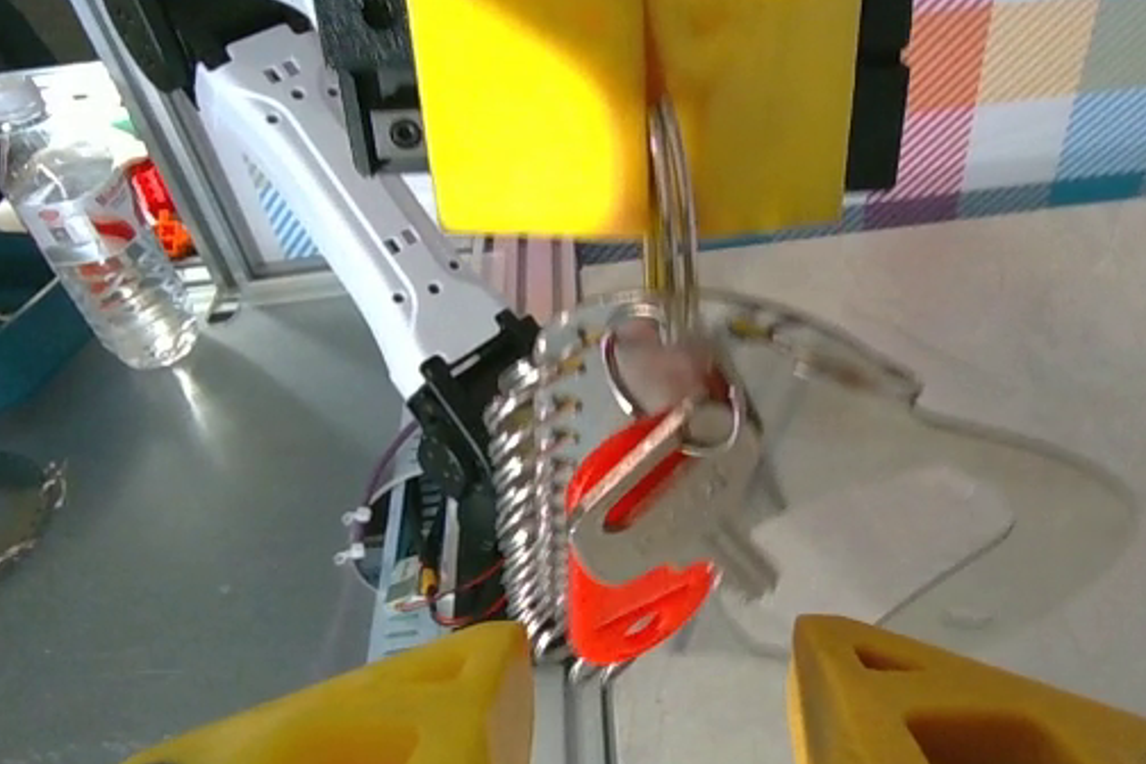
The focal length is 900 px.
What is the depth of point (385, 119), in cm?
16.3
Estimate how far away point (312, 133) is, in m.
0.442
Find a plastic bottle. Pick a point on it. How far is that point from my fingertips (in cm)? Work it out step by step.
Where the fingertips would meet: pixel (658, 670), depth ≈ 9.3 cm
Plastic bottle: pixel (60, 176), depth ≈ 59.9 cm
Forward = object depth − fingertip depth = 59.9 − 9.3 = 50.6 cm
Right of the fingertips ≈ -39.7 cm
Down from the fingertips ≈ -14.1 cm
Total distance = √(forward² + right² + down²) = √(50.6² + (-39.7)² + (-14.1)²) = 65.8 cm
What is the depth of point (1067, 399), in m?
0.601
